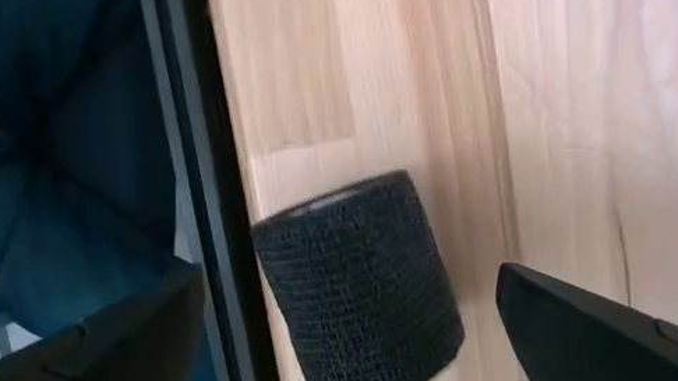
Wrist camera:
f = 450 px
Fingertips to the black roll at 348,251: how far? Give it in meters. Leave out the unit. 0.009
